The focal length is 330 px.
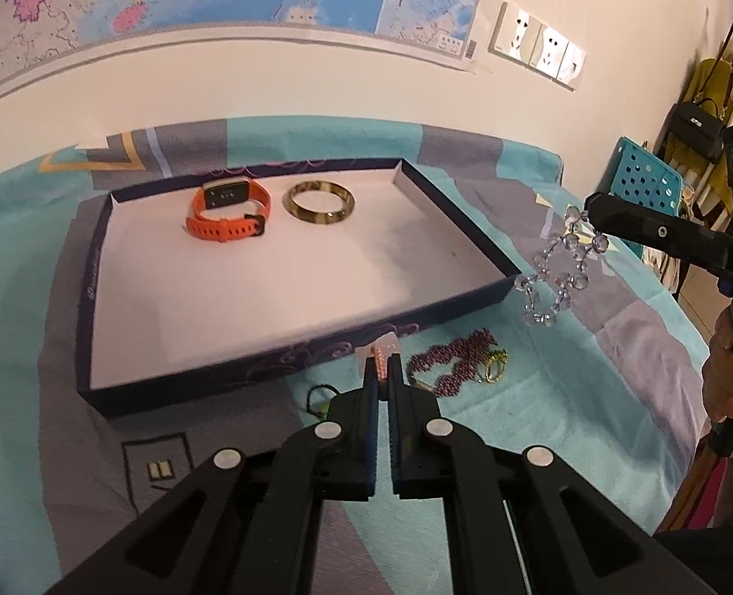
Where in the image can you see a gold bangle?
[320,201]

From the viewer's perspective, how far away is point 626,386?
0.686 feet

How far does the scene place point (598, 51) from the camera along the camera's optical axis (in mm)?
368

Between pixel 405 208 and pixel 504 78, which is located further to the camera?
pixel 504 78

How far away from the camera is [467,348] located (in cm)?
21.1

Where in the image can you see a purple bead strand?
[453,370]

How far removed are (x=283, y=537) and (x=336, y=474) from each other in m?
0.03

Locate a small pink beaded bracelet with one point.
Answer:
[381,359]

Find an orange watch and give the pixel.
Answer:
(229, 213)

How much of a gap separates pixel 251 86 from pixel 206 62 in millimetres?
61

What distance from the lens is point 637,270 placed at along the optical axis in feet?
1.18

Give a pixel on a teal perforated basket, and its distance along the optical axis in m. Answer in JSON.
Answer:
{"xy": [646, 180], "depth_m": 0.569}

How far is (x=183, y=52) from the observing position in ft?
0.71

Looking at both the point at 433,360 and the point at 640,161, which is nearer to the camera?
the point at 433,360

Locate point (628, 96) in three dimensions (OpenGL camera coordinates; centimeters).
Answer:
(65.1, 49.6, -48.6)

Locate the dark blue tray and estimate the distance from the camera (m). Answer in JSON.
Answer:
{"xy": [113, 280], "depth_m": 0.177}

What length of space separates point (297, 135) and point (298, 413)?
0.986 feet

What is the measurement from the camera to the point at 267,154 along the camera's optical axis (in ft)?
1.08

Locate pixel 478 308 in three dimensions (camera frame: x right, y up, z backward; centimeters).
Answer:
(8.5, -0.9, -23.5)

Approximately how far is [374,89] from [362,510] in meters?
0.41

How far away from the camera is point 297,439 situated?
76 millimetres

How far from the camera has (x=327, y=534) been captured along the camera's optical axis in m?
0.12

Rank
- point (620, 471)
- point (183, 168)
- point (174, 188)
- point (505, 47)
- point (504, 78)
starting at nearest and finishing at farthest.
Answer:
point (620, 471) → point (174, 188) → point (183, 168) → point (505, 47) → point (504, 78)
